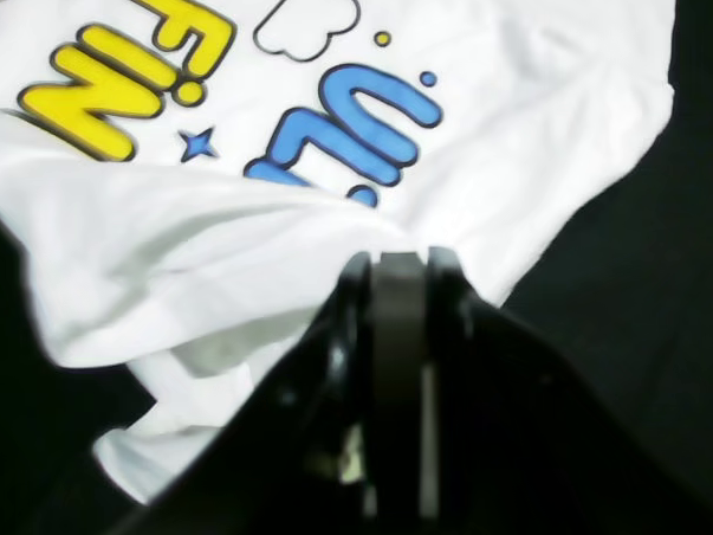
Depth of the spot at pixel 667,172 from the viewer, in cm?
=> 36.5 cm
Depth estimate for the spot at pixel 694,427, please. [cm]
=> 31.7 cm
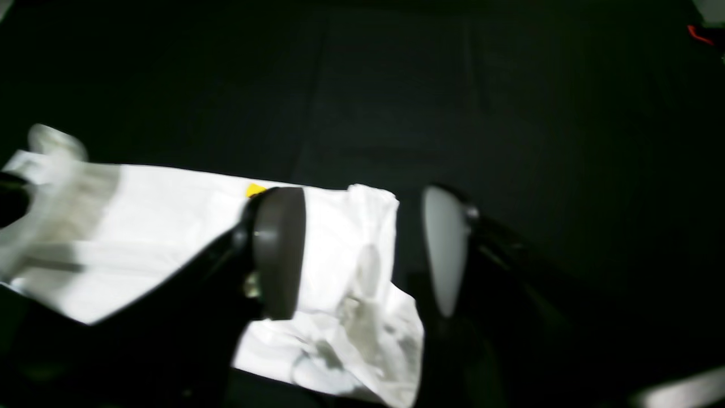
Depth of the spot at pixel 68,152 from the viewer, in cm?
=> 38.1 cm
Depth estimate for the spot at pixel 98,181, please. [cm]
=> 36.8 cm
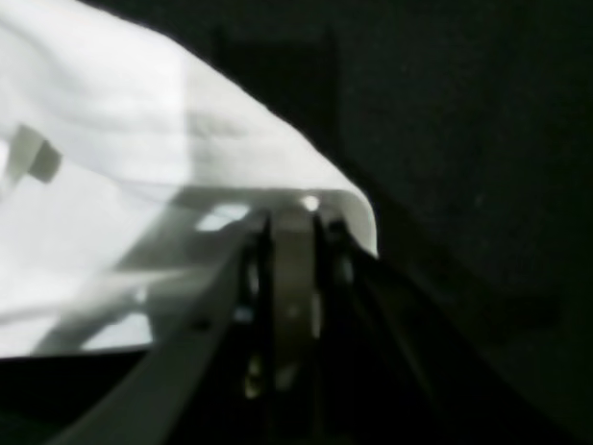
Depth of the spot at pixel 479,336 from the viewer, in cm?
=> 17.7 cm
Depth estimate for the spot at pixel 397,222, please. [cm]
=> 16.5 cm
